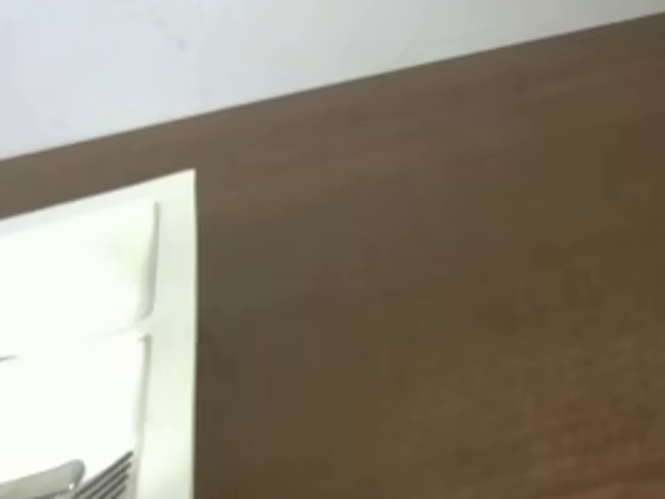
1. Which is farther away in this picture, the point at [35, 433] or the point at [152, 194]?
The point at [152, 194].
